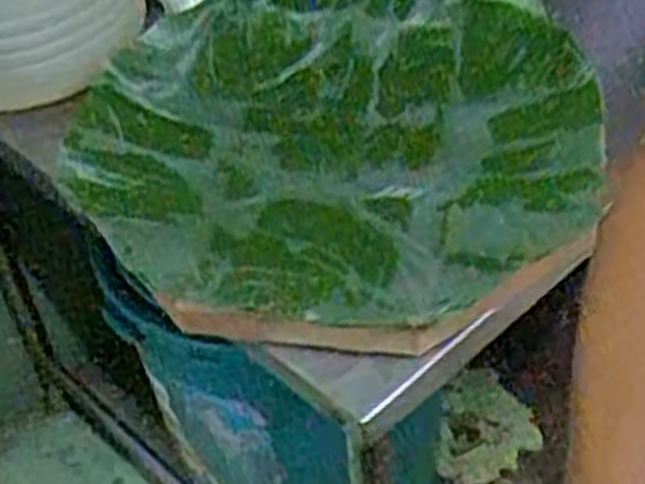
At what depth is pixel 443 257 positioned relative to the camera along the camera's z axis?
81.6 cm

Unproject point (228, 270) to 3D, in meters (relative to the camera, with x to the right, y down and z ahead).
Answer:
(-0.075, 0.023, 0.824)

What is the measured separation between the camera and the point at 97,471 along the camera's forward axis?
1.544 metres

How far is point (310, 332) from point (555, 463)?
2.785ft

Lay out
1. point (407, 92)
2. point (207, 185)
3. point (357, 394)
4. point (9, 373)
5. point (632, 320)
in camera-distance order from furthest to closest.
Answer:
point (9, 373) → point (407, 92) → point (207, 185) → point (357, 394) → point (632, 320)

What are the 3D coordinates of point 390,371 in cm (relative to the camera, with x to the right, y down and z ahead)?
(5.1, 9.8, 78.1)

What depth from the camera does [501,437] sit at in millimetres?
1535

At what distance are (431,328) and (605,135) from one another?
0.235 metres

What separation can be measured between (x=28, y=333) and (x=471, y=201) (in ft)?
2.440

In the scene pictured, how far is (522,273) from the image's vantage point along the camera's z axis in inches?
31.81

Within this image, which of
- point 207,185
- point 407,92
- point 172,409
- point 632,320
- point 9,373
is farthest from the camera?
point 9,373

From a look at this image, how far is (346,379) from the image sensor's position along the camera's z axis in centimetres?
78.4

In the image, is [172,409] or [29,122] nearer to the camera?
[29,122]

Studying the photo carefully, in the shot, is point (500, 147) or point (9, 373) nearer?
point (500, 147)

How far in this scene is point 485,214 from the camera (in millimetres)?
848

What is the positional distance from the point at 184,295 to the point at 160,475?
800 mm

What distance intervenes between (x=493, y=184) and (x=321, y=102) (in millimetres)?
200

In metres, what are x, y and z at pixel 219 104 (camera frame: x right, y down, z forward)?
(-0.099, -0.132, 0.988)

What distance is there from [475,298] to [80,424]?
3.041 feet

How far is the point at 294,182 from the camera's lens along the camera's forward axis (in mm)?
901

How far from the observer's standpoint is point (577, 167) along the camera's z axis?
33.71 inches

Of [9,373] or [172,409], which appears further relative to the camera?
[9,373]

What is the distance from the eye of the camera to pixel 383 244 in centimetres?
84.7
